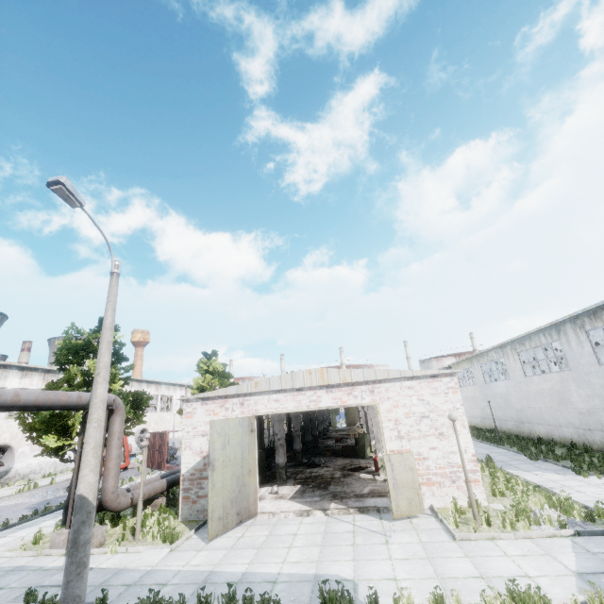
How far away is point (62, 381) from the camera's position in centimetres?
1321

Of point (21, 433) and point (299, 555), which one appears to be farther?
point (21, 433)

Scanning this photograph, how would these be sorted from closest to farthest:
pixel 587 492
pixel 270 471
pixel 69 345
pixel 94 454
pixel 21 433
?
1. pixel 94 454
2. pixel 587 492
3. pixel 69 345
4. pixel 270 471
5. pixel 21 433

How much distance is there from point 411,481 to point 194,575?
299 inches

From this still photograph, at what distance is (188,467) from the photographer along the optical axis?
13641mm

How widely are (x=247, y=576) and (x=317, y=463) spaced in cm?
1526

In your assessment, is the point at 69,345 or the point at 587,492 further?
the point at 69,345

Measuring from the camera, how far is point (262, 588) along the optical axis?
7.45m

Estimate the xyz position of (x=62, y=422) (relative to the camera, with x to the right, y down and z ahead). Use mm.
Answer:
(-9407, 4731, 11875)

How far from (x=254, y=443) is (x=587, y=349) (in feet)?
65.9

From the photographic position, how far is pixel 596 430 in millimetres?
18219

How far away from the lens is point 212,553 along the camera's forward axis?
9.61 meters

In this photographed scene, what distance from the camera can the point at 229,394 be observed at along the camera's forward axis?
46.4 ft

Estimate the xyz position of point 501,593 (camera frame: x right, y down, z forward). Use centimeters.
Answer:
(428, 624, 647)

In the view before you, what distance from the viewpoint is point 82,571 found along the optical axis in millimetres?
6922

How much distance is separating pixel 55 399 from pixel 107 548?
17.6 feet

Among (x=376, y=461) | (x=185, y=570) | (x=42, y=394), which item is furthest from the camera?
(x=376, y=461)

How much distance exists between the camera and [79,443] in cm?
1223

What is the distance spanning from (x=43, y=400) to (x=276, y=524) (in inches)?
365

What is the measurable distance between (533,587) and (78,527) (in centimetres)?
996

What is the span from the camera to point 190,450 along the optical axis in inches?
546

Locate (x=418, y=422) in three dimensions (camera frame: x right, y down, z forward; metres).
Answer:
(4.93, 5.09, 12.77)

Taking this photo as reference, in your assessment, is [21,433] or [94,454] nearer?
[94,454]
